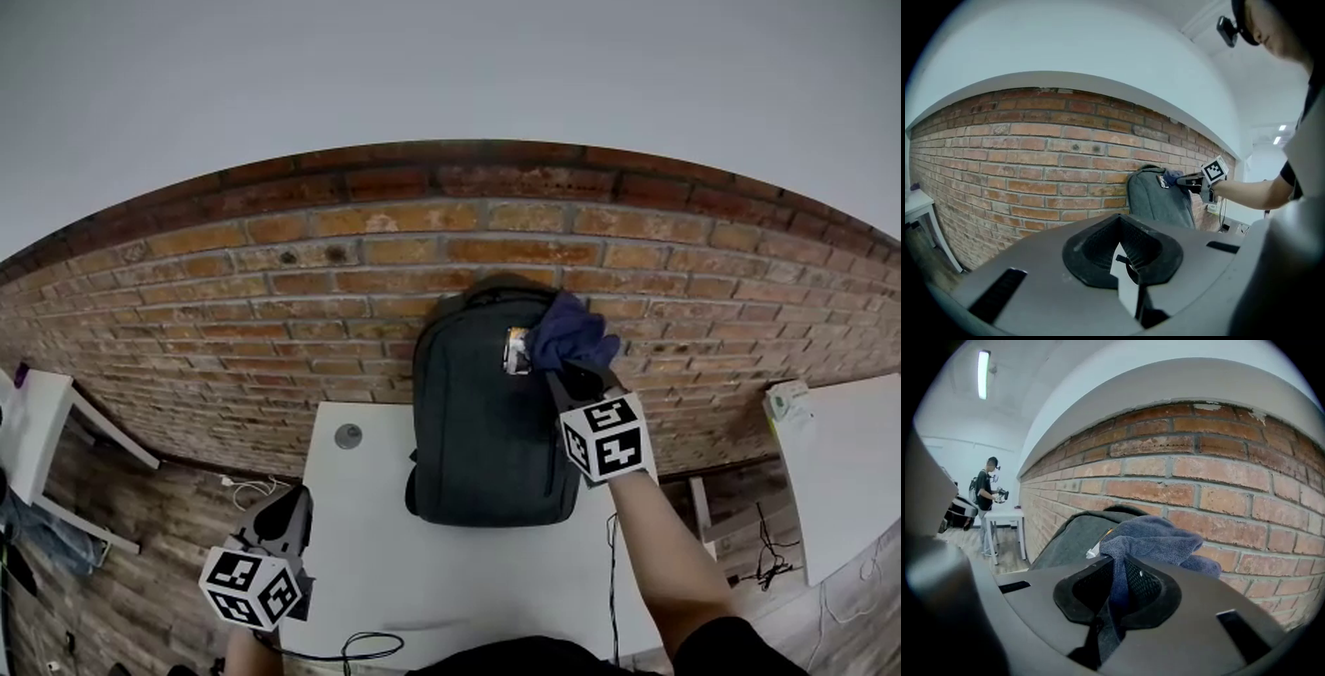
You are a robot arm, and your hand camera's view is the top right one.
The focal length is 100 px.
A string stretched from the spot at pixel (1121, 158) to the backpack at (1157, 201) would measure 0.235 m.
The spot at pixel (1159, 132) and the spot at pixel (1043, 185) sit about 0.612 m from each other.
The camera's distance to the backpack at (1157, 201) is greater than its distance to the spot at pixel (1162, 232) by 0.250 m.
